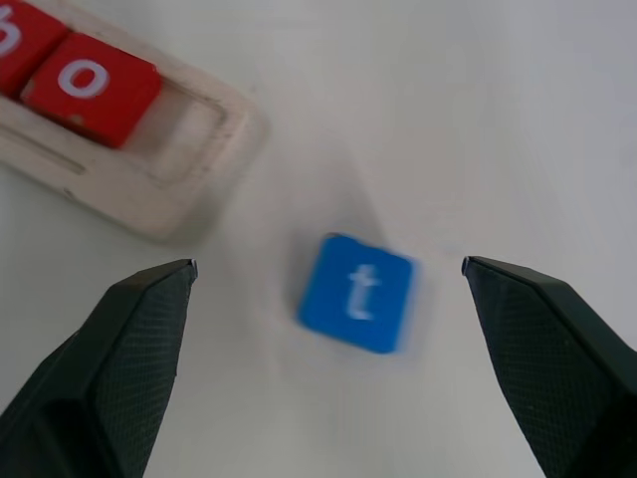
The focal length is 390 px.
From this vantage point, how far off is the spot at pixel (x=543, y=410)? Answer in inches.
Around 2.8 in
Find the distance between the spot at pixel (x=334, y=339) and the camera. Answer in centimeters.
Around 12.5 cm
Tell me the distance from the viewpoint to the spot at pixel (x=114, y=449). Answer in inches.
Around 2.4 in
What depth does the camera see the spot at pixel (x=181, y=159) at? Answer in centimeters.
Around 12.6 cm
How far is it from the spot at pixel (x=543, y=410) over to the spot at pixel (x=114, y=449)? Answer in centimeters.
Around 7.4 cm
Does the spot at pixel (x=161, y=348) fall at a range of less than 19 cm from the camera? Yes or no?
Yes
